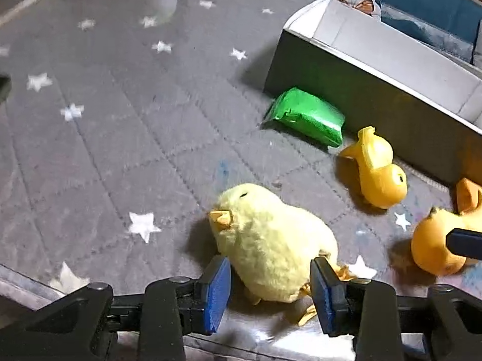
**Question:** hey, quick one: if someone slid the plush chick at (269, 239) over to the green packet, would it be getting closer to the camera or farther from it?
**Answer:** Farther

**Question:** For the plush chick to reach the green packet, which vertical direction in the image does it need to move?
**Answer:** Up

